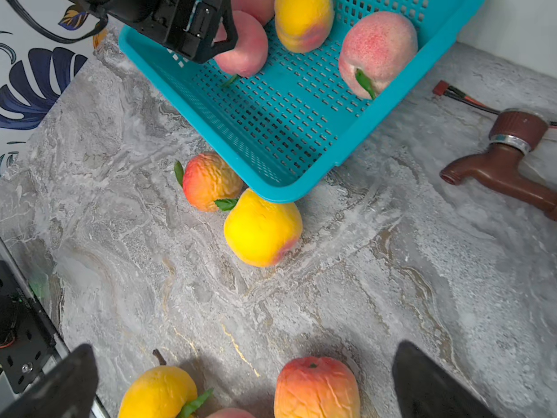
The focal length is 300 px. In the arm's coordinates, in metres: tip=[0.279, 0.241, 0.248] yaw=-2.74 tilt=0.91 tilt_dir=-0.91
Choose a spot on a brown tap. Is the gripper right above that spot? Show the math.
Brown tap: at (519, 128)
Spot straight below the gripper: (323, 338)
Offset right in the picture ≈ 0.191 m
Offset up in the picture ≈ 0.164 m
Picture right, in the arm's axes = (cos(yaw), sin(yaw)) = (cos(-2.74), sin(-2.74)) = (-0.920, -0.391)
Picture up, in the arm's axes = (-sin(yaw), cos(yaw)) = (0.391, -0.920)
Move = offset right × picture right + offset up × picture up = 0.191 × (-0.920, -0.391) + 0.164 × (0.391, -0.920) = (-0.112, -0.226) m
New position = tip + move = (0.279, 0.241) + (-0.112, -0.226) = (0.167, 0.015) m
Distance to move = √((-0.112)² + (-0.226)²) = 0.252 m
Lined up (within 0.02 m)? 0.252 ≥ 0.02, so no
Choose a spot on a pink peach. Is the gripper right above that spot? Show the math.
Pink peach: at (379, 45)
Spot straight below the gripper: (323, 338)
Offset right in the picture ≈ 0.084 m
Offset up in the picture ≈ 0.247 m
Picture right, in the arm's axes = (cos(yaw), sin(yaw)) = (cos(-2.74), sin(-2.74)) = (-0.920, -0.391)
Picture up, in the arm's axes = (-sin(yaw), cos(yaw)) = (0.391, -0.920)
Move = offset right × picture right + offset up × picture up = 0.084 × (-0.920, -0.391) + 0.247 × (0.391, -0.920) = (0.019, -0.260) m
New position = tip + move = (0.279, 0.241) + (0.019, -0.260) = (0.298, -0.019) m
Distance to move = √(0.019² + (-0.260)²) = 0.261 m
Lined up (within 0.02 m)? 0.261 ≥ 0.02, so no
